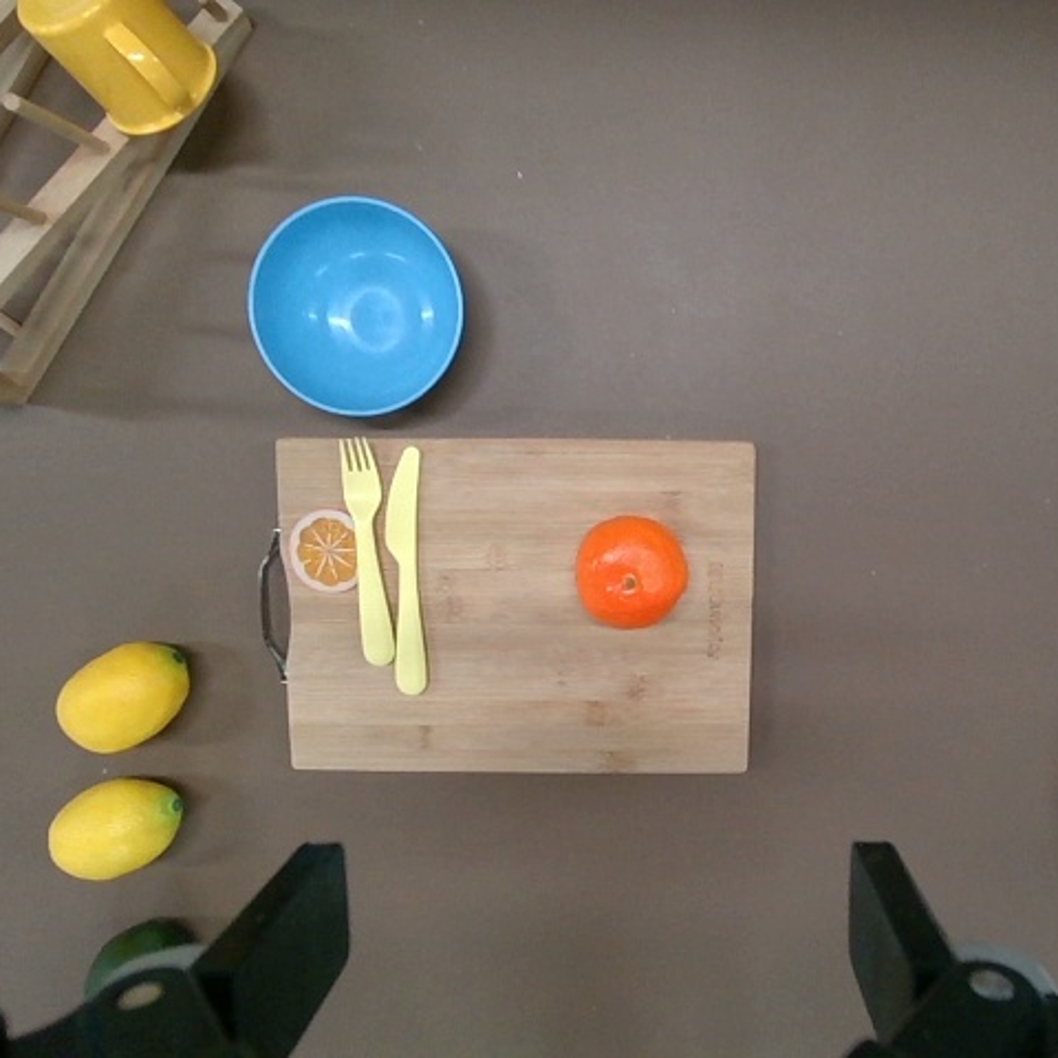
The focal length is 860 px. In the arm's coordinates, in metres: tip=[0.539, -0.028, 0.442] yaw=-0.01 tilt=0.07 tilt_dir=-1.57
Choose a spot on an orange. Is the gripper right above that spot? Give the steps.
Orange: at (631, 563)
Going straight down, the gripper lands at: (638, 542)
Gap right in the image ≈ -0.005 m
Gap up in the image ≈ -0.012 m
Image right, in the arm's axes = (cos(yaw), sin(yaw)) = (cos(-0.01), sin(-0.01)) = (1.000, -0.010)
Image up, in the arm's axes = (-sin(yaw), cos(yaw)) = (0.010, 1.000)
Move = gap right × image right + gap up × image up = -0.005 × (1.000, -0.010) + (-0.012) × (0.010, 1.000) = (-0.005, -0.012) m
Target = tip + move = (0.539, -0.028) + (-0.005, -0.012) = (0.534, -0.040) m
Distance to move = √((-0.005)² + (-0.012)²) = 0.013 m
Lined up (within 0.02 m)? 0.013 < 0.02, so yes
